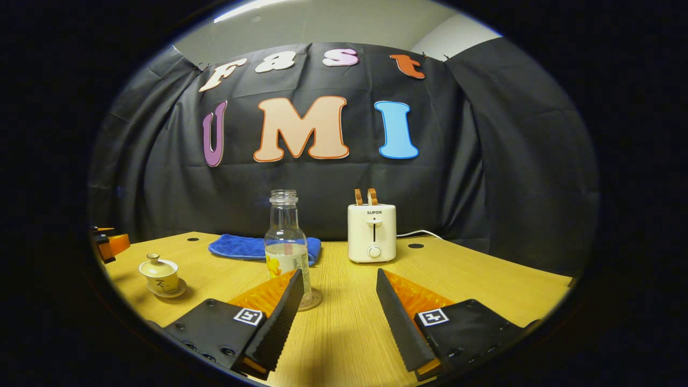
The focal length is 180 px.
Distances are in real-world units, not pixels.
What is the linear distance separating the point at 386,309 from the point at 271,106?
815 millimetres

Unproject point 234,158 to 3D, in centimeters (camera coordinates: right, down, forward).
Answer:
(-45.6, -18.9, 58.6)

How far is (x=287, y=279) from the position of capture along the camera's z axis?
121 mm

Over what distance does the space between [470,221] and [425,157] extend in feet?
1.317

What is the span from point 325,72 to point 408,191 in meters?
0.770

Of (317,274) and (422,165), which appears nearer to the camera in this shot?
(317,274)

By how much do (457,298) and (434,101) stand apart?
2.984ft

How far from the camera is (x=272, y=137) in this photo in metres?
0.599

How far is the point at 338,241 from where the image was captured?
65.2 cm

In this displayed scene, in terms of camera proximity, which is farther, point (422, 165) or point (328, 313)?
point (422, 165)

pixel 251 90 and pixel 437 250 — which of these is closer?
pixel 437 250

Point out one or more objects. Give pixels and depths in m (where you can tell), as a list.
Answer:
- cream toaster [372, 231]: 0.400 m
- small cream teacup [159, 276]
- round clear coaster [313, 301]

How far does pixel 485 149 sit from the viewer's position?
1.879 feet

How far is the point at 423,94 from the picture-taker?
2.121 feet

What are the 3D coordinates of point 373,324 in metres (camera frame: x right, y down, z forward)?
(0.039, 0.195, 0.169)

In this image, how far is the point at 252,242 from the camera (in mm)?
480

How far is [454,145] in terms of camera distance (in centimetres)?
64.1

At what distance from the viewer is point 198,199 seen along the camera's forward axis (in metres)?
0.586
